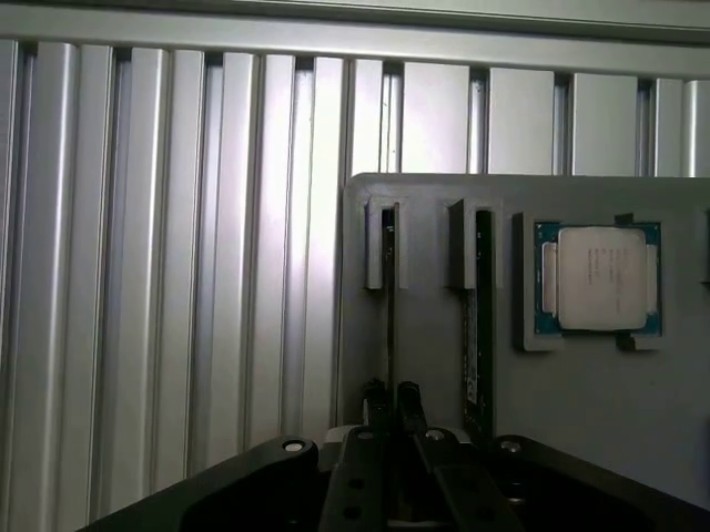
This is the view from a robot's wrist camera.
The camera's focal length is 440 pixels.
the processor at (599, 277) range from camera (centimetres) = 17.4
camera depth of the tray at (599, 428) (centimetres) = 18.6
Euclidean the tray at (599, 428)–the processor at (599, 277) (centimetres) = 6.7
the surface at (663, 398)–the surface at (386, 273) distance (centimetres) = 13.5
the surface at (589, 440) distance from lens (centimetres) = 18.6
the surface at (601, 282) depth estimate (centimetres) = 17.4
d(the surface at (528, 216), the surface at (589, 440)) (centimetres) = 10.0
